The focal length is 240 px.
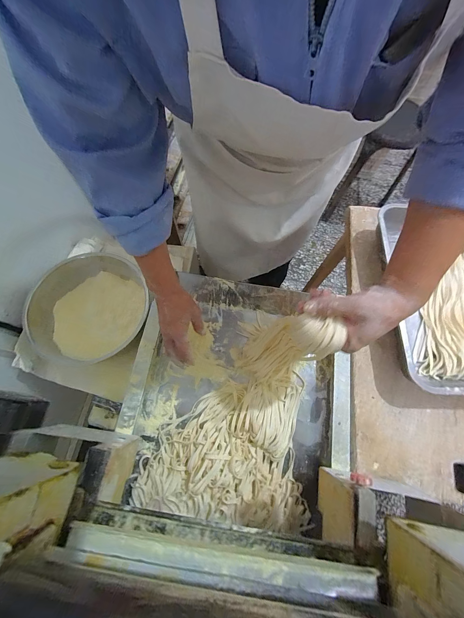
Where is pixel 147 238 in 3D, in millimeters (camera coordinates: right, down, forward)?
(-118, -99, 343)

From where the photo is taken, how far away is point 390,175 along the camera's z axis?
1.560 m

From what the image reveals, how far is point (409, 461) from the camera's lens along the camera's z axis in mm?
434

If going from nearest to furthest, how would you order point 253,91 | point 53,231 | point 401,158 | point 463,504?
point 253,91 → point 463,504 → point 53,231 → point 401,158

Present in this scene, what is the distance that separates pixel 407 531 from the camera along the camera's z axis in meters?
0.219

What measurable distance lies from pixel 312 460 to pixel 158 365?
366 mm

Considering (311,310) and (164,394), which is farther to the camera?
(164,394)

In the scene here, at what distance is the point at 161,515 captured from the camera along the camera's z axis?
0.947 feet

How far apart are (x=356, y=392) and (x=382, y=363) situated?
3.11 inches

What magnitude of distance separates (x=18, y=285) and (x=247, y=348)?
51.0cm

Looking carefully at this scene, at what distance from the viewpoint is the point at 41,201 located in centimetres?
56.1

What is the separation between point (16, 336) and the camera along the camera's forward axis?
521 millimetres

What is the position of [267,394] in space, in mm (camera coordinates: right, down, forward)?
(72, 177, 499)

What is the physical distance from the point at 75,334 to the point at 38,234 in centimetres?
24.5

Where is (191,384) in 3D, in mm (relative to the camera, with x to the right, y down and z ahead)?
(-88, 164, 521)

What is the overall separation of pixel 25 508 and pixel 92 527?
6.2cm

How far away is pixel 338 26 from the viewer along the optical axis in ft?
0.499

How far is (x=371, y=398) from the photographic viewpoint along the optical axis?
1.514ft

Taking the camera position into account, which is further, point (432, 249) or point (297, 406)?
point (297, 406)

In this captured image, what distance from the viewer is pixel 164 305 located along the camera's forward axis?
39.8cm

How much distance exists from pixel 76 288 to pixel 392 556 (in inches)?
28.04

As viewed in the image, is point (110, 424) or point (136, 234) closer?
point (136, 234)

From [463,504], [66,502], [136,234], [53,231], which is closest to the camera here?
[66,502]
